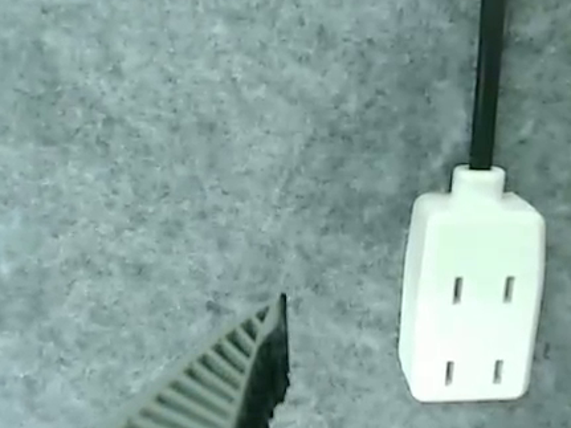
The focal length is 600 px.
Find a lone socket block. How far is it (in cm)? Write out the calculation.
Location: (472, 272)
Opposite edges: (464, 401), (482, 169)
Apparent size = √((482 − 464)² + (401 − 169)²) = 233 px
Real size ≈ 5.7 cm
Distance from the camera = focal length × real size ÷ apparent size = 600 × 5.7 ÷ 233 = 14.7 cm
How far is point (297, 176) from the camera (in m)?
0.148
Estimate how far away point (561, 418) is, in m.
0.173
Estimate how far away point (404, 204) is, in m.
0.152
